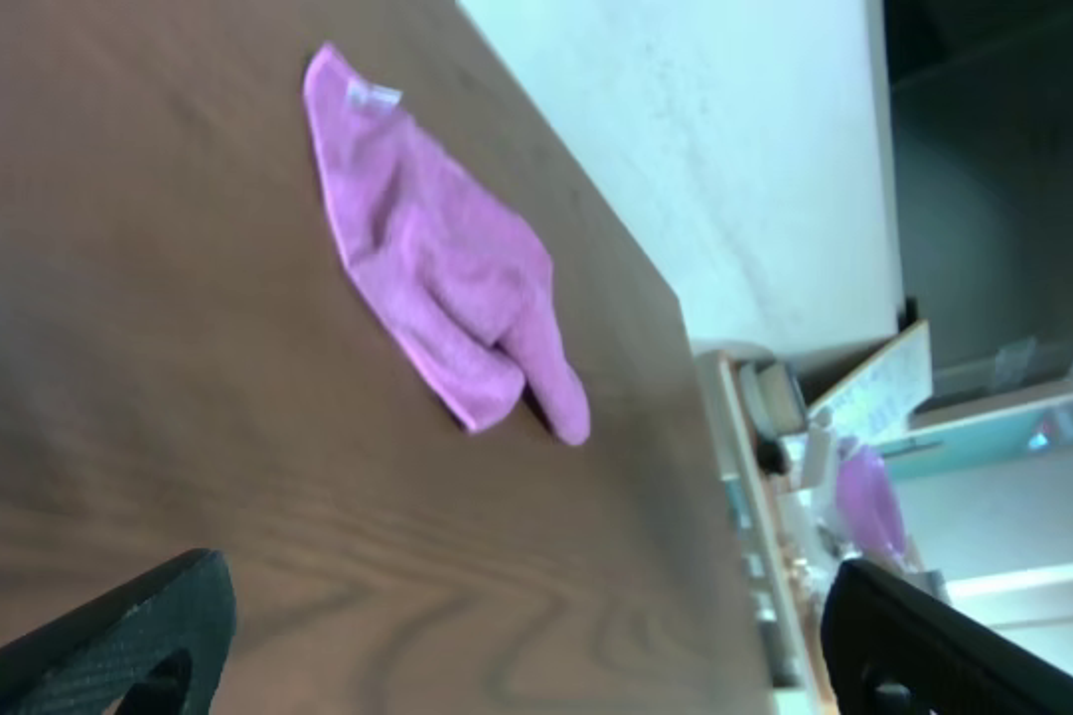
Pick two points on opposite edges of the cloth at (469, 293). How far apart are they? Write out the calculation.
True size ≈ 31.2 cm
Edge pixels: (307, 79), (582, 441)
Size in the image = √((582 - 307)² + (441 - 79)²) = 455 px
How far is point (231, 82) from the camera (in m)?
0.30
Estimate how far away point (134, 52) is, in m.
0.25
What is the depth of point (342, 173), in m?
0.34
